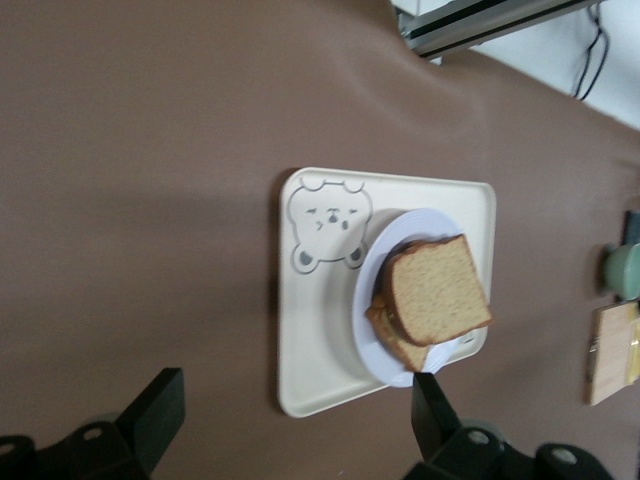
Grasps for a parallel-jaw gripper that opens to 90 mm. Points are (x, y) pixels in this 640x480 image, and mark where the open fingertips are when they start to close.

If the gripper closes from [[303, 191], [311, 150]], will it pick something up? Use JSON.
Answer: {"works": true}

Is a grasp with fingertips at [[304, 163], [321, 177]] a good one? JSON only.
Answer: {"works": false, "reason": "slips"}

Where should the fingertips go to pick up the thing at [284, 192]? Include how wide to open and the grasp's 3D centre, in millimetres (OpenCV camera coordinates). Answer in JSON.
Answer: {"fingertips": [[309, 155], [318, 185]], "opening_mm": 32, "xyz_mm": [-10, -77, 405]}

